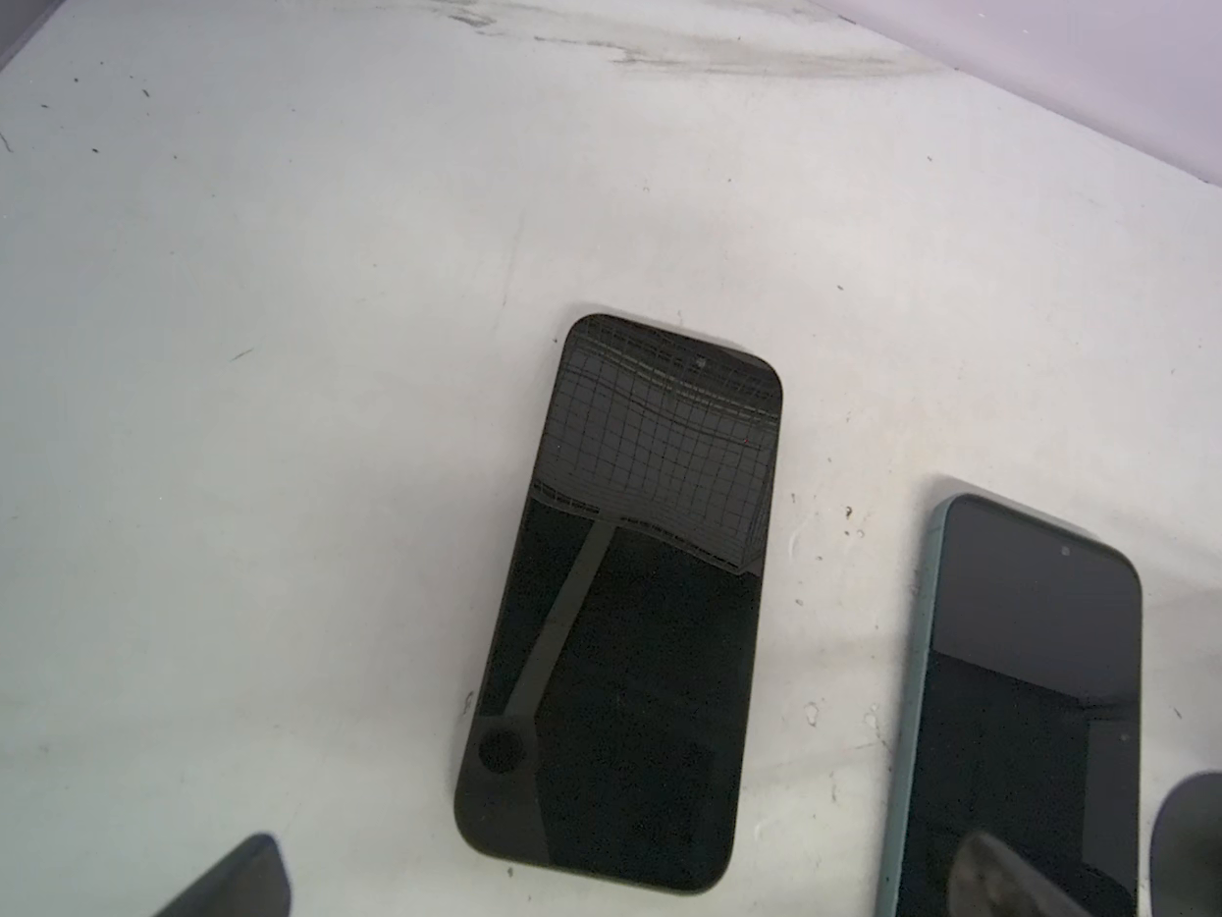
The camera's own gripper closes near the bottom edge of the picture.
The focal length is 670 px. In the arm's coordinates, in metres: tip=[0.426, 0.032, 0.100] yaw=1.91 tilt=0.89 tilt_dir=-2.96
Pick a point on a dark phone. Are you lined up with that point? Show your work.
Dark phone: pixel (620, 614)
Going straight down, the gripper lands at: (560, 854)
Gap right in the picture ≈ 0.015 m
Gap up in the picture ≈ 0.056 m
Picture right, in the arm's axes = (cos(yaw), sin(yaw)) = (cos(1.91), sin(1.91)) = (-0.333, 0.943)
Picture up, in the arm's axes = (-sin(yaw), cos(yaw)) = (-0.943, -0.333)
Move = gap right × picture right + gap up × picture up = 0.015 × (-0.333, 0.943) + 0.056 × (-0.943, -0.333) = (-0.058, -0.005) m
Goal = tip + move = (0.426, 0.032) + (-0.058, -0.005) = (0.368, 0.027) m
Length of the move = √((-0.058)² + (-0.005)²) = 0.058 m
Lined up (within 0.02 m)? 0.058 ≥ 0.02, so no
